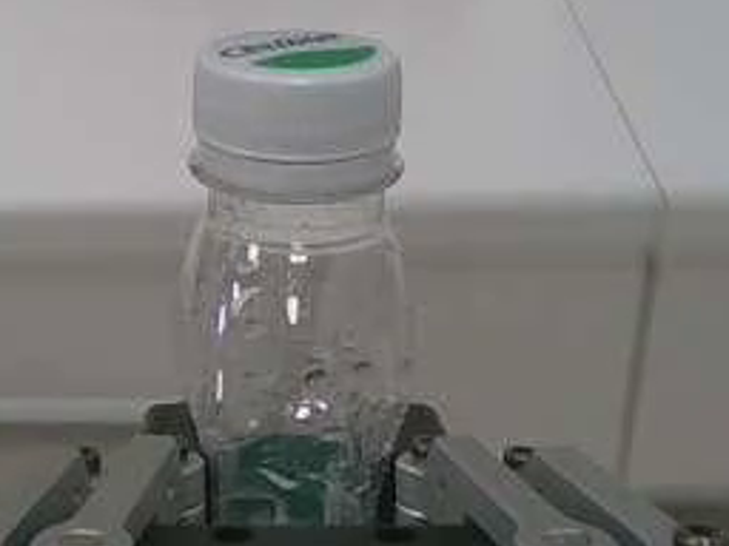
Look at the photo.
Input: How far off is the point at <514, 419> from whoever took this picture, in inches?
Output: 17.9
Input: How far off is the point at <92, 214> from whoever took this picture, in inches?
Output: 15.8
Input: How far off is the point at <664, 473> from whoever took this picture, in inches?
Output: 18.5
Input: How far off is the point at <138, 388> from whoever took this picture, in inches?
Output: 17.5
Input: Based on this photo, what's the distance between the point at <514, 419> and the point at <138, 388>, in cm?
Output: 14.9
